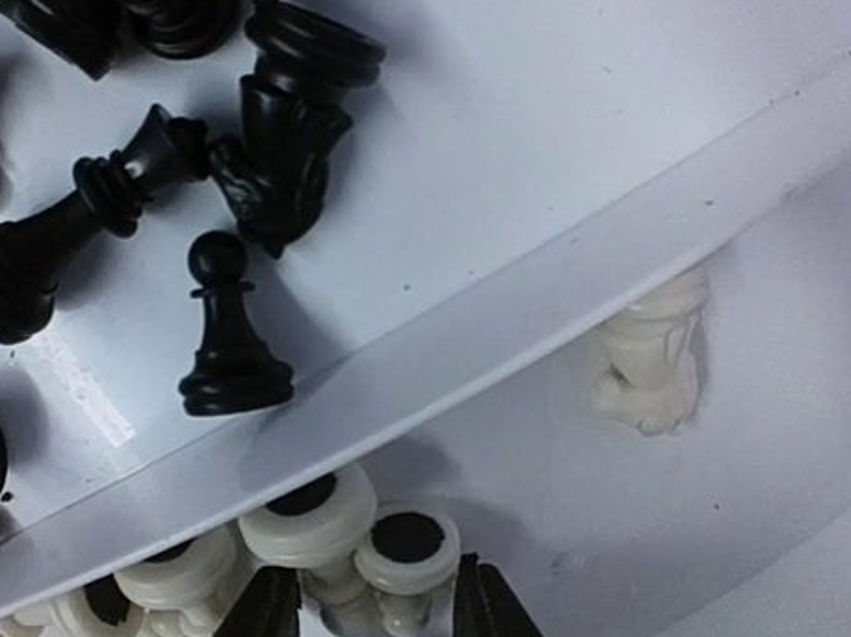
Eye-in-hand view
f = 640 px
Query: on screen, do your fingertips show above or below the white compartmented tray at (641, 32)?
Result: below
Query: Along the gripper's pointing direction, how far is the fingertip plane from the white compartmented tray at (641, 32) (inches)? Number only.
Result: 1.0
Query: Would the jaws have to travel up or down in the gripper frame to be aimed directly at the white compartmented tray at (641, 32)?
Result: up
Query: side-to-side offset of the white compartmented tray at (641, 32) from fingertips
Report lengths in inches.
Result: right by 1.5
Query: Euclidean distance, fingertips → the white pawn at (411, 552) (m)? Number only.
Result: 0.014
